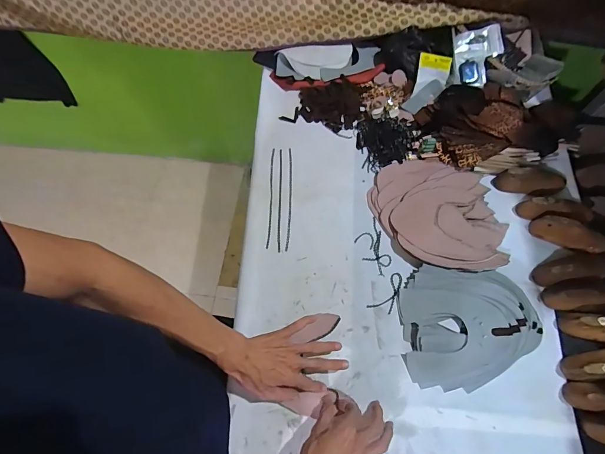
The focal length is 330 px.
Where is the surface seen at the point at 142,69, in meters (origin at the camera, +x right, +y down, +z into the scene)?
(-0.631, -0.622, 1.320)

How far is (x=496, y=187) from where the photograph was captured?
0.712 metres

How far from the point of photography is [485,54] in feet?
2.511

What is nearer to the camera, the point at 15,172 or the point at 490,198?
the point at 490,198

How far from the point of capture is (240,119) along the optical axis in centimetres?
157.4

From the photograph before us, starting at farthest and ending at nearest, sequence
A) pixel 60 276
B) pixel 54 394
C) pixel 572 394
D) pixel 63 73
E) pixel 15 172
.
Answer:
pixel 15 172 → pixel 63 73 → pixel 572 394 → pixel 60 276 → pixel 54 394

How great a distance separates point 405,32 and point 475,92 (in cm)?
22.3

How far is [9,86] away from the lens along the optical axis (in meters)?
1.382

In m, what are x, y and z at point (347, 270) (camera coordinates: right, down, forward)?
(0.087, 0.085, 0.650)

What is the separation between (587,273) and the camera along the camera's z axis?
60.2 cm

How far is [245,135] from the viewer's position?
5.397ft

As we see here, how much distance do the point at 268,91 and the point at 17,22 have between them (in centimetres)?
71.9

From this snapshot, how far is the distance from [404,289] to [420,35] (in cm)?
58.8

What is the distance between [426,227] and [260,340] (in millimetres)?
372

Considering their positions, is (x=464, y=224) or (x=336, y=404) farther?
(x=464, y=224)

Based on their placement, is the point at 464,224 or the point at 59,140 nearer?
the point at 464,224

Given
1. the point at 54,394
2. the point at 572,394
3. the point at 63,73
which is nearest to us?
the point at 54,394

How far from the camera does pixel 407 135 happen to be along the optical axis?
740 millimetres

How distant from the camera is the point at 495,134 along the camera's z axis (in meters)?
0.676

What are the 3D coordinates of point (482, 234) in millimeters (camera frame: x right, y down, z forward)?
(349, 16, 649)

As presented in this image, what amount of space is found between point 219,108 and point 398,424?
1411 mm

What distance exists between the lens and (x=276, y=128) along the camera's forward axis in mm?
779

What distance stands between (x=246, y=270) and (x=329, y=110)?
0.413 m
